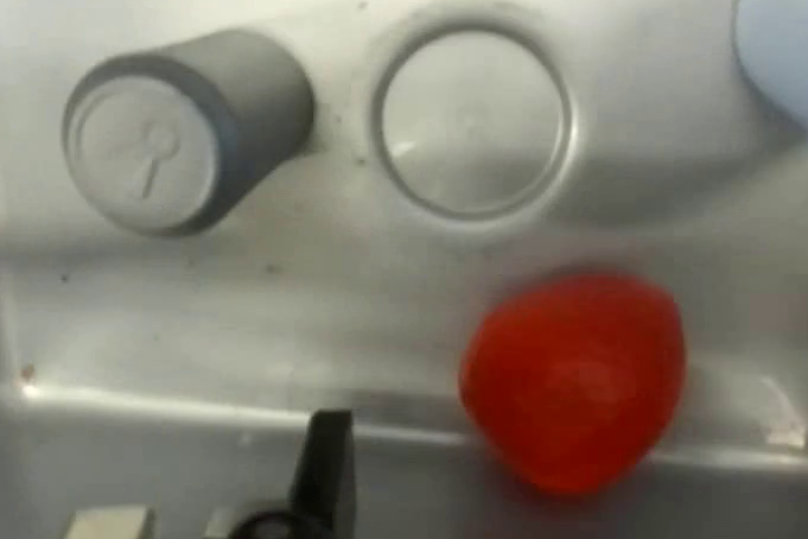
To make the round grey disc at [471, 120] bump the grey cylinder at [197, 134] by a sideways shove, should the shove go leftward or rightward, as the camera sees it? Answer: Leftward
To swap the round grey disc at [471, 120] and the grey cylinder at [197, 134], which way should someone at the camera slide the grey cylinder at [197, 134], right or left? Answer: Right
